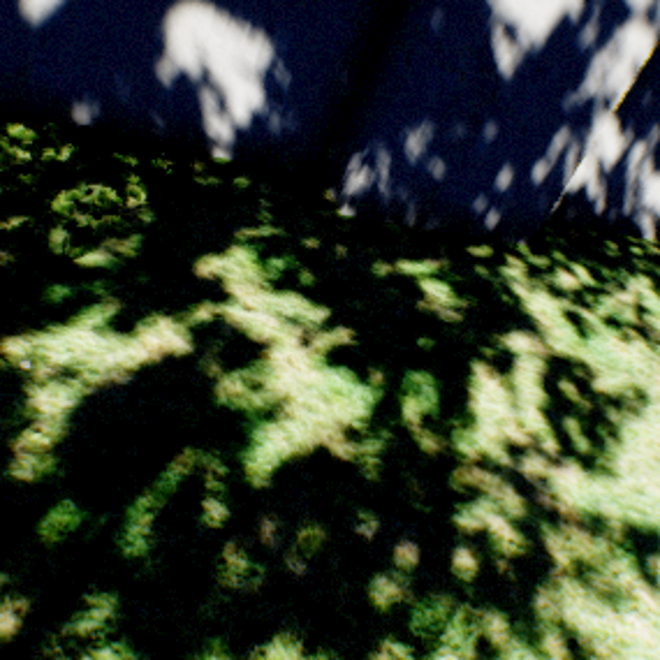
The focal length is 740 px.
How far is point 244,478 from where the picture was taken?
3602 mm

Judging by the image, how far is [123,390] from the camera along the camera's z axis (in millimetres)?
3713

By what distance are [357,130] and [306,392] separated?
2647 millimetres

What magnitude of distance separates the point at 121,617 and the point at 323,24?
14.3ft

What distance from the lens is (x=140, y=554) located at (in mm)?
3095

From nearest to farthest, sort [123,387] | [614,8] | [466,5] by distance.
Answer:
[123,387] < [466,5] < [614,8]

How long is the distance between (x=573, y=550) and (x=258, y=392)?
185cm

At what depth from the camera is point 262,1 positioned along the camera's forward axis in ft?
17.1

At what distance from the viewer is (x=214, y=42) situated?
5.33 metres

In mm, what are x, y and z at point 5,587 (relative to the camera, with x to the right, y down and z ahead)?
(-1196, 925, 2786)

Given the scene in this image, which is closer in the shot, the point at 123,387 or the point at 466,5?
the point at 123,387

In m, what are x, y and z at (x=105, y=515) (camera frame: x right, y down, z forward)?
(-0.95, 0.76, 3.16)

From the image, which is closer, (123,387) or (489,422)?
(123,387)

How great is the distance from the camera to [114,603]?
114 inches

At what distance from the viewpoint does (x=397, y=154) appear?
5.82 m

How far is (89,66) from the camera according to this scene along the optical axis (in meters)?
5.16

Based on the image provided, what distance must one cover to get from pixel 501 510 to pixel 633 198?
501cm

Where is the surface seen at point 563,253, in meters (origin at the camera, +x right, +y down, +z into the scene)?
(2.22, -0.77, 7.18)

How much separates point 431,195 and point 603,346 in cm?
182

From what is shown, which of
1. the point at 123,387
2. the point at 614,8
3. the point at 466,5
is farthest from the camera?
the point at 614,8

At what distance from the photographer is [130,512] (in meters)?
3.22

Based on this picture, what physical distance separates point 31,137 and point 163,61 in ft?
3.66
